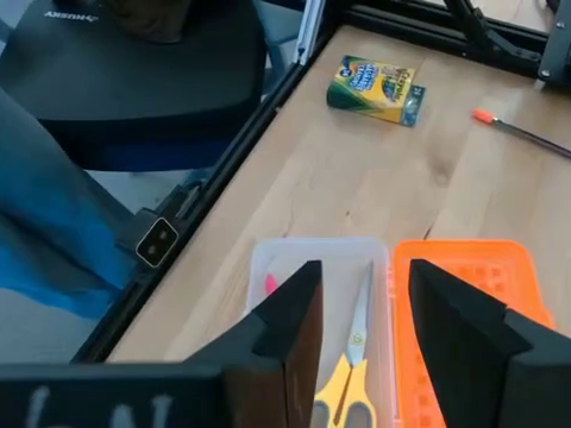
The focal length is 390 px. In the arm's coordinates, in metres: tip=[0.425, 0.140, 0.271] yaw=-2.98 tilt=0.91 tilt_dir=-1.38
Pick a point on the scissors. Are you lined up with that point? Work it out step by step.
Scissors: at (342, 402)
Spot straight below the gripper: (354, 397)
Offset right in the image ≈ -0.011 m
Offset up in the image ≈ -0.004 m
Image right, in the arm's axes = (cos(yaw), sin(yaw)) = (cos(-2.98), sin(-2.98)) = (-0.987, -0.161)
Image up, in the arm's axes = (-sin(yaw), cos(yaw)) = (0.161, -0.987)
Move = offset right × image right + offset up × image up = -0.011 × (-0.987, -0.161) + (-0.004) × (0.161, -0.987) = (0.010, 0.006) m
New position = tip + move = (0.425, 0.140) + (0.010, 0.006) = (0.435, 0.146) m
Distance to move = √(0.010² + 0.006²) = 0.012 m
Lined up (within 0.02 m)? 0.012 < 0.02, so yes
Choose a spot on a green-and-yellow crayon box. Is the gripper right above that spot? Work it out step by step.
Green-and-yellow crayon box: at (374, 90)
Spot straight below the gripper: (354, 397)
Offset right in the image ≈ 0.031 m
Offset up in the image ≈ 0.341 m
Image right, in the arm's axes = (cos(yaw), sin(yaw)) = (cos(-2.98), sin(-2.98)) = (-0.987, -0.161)
Image up, in the arm's axes = (-sin(yaw), cos(yaw)) = (0.161, -0.987)
Move = offset right × image right + offset up × image up = 0.031 × (-0.987, -0.161) + 0.341 × (0.161, -0.987) = (0.024, -0.342) m
New position = tip + move = (0.425, 0.140) + (0.024, -0.342) = (0.449, -0.202) m
Distance to move = √(0.024² + (-0.342)²) = 0.343 m
Lined up (within 0.02 m)? 0.343 ≥ 0.02, so no
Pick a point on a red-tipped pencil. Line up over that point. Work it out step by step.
Red-tipped pencil: at (482, 114)
Spot straight below the gripper: (354, 397)
Offset right in the image ≈ 0.171 m
Offset up in the image ≈ 0.327 m
Image right, in the arm's axes = (cos(yaw), sin(yaw)) = (cos(-2.98), sin(-2.98)) = (-0.987, -0.161)
Image up, in the arm's axes = (-sin(yaw), cos(yaw)) = (0.161, -0.987)
Move = offset right × image right + offset up × image up = 0.171 × (-0.987, -0.161) + 0.327 × (0.161, -0.987) = (-0.116, -0.350) m
New position = tip + move = (0.425, 0.140) + (-0.116, -0.350) = (0.309, -0.210) m
Distance to move = √((-0.116)² + (-0.350)²) = 0.369 m
Lined up before the move (within 0.02 m)? 0.369 ≥ 0.02, so no
